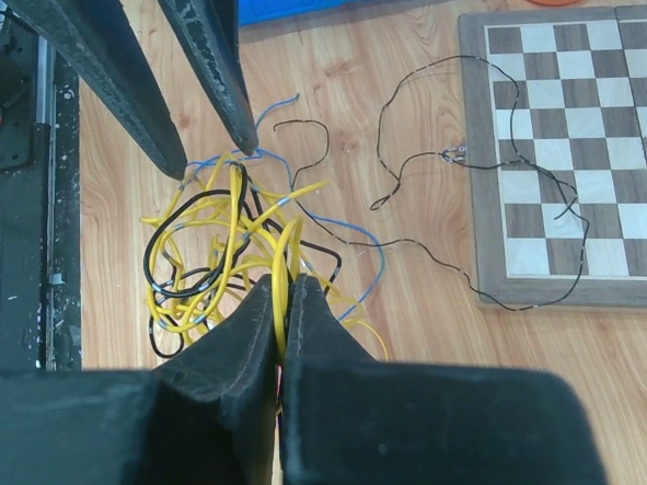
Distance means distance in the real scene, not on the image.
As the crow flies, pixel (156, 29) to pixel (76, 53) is 47.9 centimeters.
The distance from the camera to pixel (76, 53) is 10.4 centimeters.
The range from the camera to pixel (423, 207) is 43.2 centimeters.
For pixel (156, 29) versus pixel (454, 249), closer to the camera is pixel (454, 249).
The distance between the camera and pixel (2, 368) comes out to 40.8 centimeters.
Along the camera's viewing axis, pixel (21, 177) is 46.6 centimeters out.
